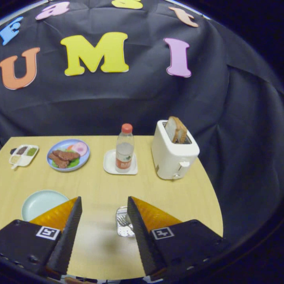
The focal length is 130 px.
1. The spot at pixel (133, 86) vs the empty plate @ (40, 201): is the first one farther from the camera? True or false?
true
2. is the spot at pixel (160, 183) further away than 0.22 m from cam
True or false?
true
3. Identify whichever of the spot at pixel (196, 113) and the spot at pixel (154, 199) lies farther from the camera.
the spot at pixel (196, 113)
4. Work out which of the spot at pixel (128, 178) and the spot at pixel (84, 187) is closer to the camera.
the spot at pixel (84, 187)
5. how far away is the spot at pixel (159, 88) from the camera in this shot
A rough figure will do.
approximately 0.66 m
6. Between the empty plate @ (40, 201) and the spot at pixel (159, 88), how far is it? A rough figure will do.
approximately 0.83 m
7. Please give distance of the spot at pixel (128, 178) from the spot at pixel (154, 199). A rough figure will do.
approximately 0.14 m
